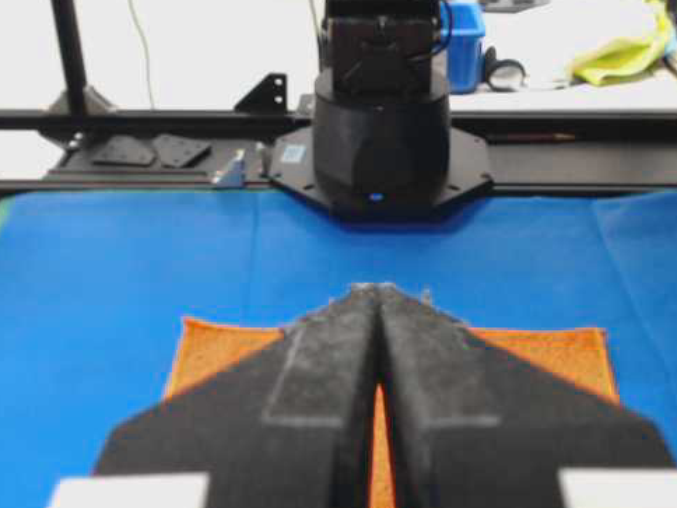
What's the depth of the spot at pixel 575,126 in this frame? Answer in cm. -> approximately 87.2 centimetres
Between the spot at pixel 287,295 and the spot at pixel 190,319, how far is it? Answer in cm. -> approximately 7.6 centimetres
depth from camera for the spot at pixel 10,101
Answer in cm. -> approximately 100.0 centimetres
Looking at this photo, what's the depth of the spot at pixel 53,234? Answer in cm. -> approximately 72.7 centimetres
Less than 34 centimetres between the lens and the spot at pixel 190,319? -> no
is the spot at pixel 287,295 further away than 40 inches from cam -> no
